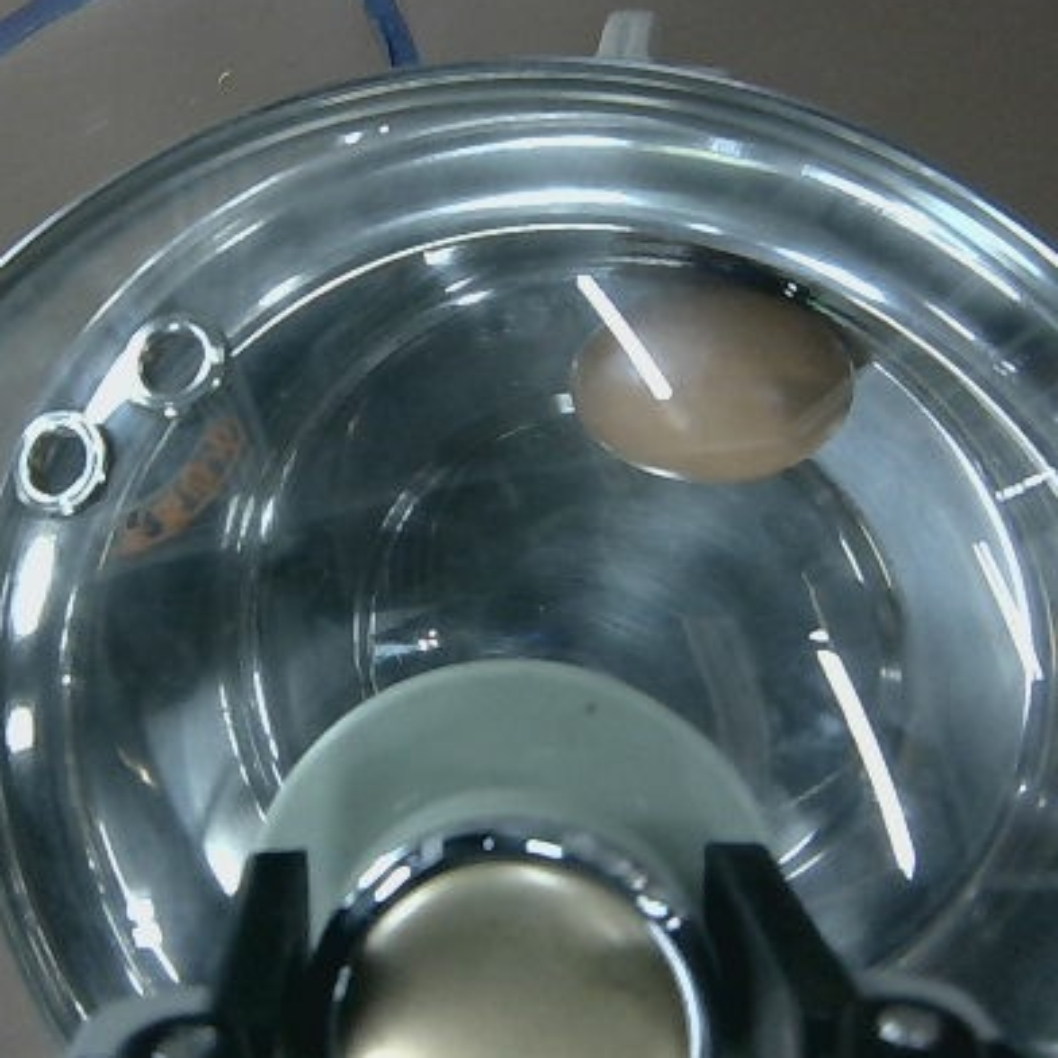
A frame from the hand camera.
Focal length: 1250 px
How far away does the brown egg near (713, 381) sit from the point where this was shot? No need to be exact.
approximately 215 mm
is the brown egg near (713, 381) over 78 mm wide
no
